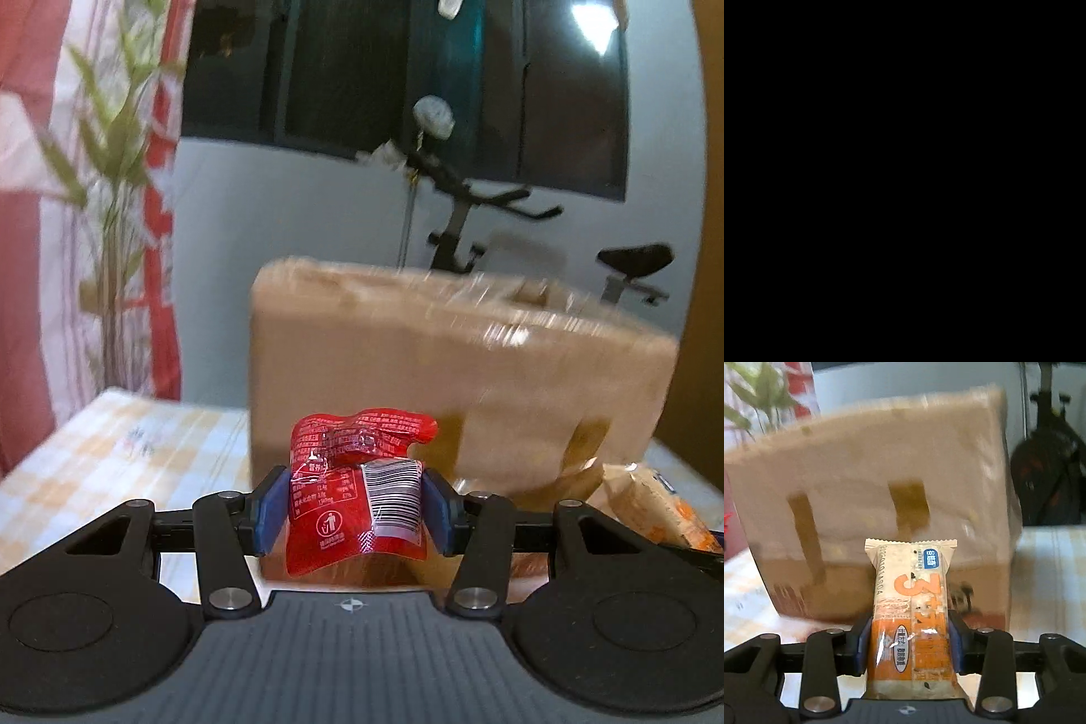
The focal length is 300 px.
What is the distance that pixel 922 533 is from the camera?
23.9 cm

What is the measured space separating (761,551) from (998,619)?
0.265 metres

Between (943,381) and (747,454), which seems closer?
(747,454)

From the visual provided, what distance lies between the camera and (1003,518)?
213mm

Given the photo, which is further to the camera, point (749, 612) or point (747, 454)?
point (749, 612)

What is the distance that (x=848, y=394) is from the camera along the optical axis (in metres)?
1.144

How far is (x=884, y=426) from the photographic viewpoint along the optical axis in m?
0.209

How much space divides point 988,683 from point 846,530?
0.216 m

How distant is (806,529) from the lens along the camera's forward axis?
28.2cm

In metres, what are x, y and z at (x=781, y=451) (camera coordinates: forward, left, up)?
(0.252, 0.113, 0.083)

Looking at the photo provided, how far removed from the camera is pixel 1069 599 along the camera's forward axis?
293mm

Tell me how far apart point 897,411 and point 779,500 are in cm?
15.1

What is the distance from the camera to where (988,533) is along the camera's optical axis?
22.1 cm

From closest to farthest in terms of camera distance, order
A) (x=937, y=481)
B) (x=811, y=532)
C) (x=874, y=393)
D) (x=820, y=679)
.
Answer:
1. (x=820, y=679)
2. (x=937, y=481)
3. (x=811, y=532)
4. (x=874, y=393)

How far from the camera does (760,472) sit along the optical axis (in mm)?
272

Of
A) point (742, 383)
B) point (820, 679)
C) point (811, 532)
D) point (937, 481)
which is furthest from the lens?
point (742, 383)

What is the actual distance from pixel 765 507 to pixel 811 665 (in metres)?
0.260

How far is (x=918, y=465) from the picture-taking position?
0.707 ft

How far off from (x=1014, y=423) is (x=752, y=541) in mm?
1500

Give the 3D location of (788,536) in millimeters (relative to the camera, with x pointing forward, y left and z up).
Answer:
(295, 120, 7)

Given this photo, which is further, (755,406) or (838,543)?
(755,406)

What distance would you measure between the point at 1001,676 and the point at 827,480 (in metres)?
0.219

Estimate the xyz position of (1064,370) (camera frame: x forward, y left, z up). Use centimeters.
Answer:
(115.6, -77.3, 84.1)
